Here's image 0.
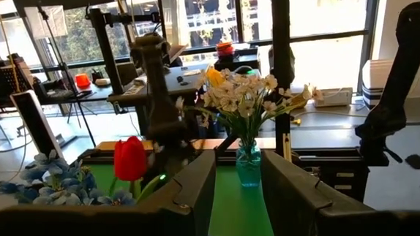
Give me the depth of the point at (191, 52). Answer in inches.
About 141.6 in
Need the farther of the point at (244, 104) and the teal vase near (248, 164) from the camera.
The teal vase near (248, 164)
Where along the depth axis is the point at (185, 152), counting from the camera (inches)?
About 18.7 in
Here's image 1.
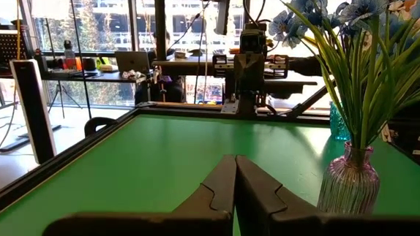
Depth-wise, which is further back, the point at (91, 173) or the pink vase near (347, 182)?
The point at (91, 173)
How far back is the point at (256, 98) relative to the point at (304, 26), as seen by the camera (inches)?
About 20.0 in
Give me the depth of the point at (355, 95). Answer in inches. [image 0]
About 130.9 in
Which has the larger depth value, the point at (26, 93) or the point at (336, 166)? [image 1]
The point at (26, 93)
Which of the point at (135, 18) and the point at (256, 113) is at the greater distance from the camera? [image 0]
The point at (135, 18)
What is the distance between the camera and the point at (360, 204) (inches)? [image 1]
About 10.8 in
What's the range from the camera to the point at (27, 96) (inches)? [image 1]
About 83.6 in
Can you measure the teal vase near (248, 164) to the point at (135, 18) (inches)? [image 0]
About 43.0 in
